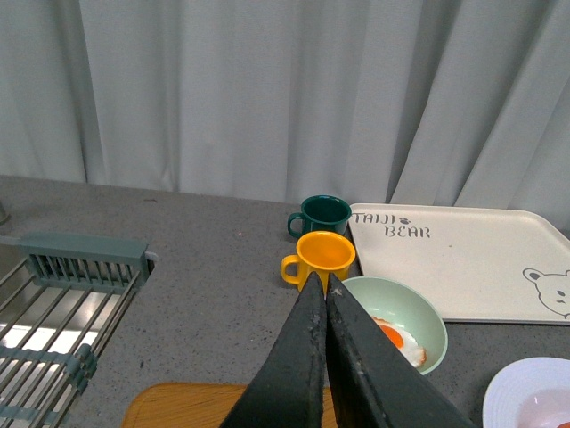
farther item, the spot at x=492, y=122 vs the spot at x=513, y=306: spot at x=492, y=122
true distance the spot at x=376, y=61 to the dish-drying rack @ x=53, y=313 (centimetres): 59
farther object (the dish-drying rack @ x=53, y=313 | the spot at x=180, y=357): dish-drying rack @ x=53, y=313
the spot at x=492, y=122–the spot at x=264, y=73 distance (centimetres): 39
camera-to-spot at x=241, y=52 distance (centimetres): 54
